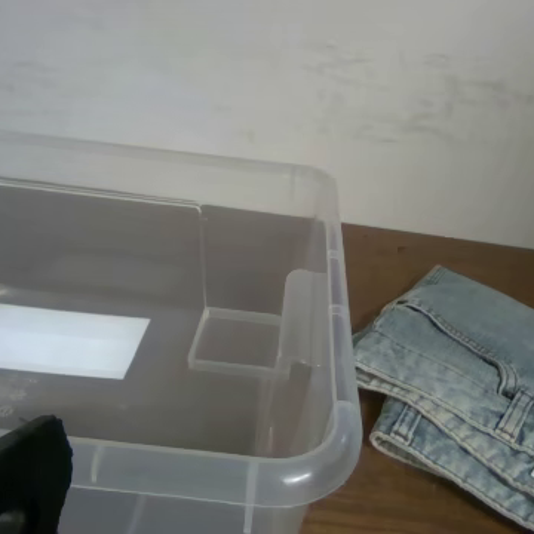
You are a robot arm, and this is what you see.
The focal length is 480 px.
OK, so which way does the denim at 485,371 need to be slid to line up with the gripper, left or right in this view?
left

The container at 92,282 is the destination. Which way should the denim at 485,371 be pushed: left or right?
left

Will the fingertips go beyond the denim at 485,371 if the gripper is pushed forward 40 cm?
Yep.

